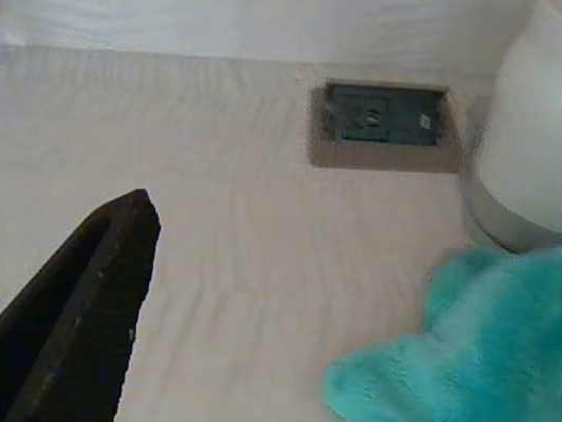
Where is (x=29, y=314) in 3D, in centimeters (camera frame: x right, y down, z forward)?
(-3.3, 1.4, 9.5)

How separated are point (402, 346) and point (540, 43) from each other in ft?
0.685

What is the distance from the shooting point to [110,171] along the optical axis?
0.582 metres

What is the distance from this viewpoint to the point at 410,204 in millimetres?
555

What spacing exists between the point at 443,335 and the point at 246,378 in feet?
0.408

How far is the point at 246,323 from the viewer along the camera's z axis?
0.459 m

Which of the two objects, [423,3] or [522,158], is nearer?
[522,158]

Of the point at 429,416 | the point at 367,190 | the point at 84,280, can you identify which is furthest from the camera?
the point at 367,190

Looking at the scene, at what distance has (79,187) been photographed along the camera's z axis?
566 millimetres

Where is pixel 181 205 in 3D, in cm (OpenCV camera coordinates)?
(-7.5, -0.4, 55.0)

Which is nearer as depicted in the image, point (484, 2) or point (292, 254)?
point (292, 254)

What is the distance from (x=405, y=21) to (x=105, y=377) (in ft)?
2.090

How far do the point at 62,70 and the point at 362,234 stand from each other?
358 mm

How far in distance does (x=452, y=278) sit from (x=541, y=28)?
167 mm

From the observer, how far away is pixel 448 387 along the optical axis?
35.9cm

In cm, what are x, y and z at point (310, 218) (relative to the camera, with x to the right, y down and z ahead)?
(2.4, 0.7, 54.0)

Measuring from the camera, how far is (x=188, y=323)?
18.06 inches

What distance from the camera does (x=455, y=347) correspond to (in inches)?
14.54

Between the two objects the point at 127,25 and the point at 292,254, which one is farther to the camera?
the point at 127,25

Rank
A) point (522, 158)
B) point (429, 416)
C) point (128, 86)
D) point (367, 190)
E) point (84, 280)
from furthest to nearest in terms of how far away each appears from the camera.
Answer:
point (128, 86), point (367, 190), point (522, 158), point (429, 416), point (84, 280)

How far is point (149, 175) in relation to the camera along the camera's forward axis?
0.577 meters

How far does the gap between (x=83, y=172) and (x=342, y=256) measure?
0.740 ft

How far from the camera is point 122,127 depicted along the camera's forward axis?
2.069 ft
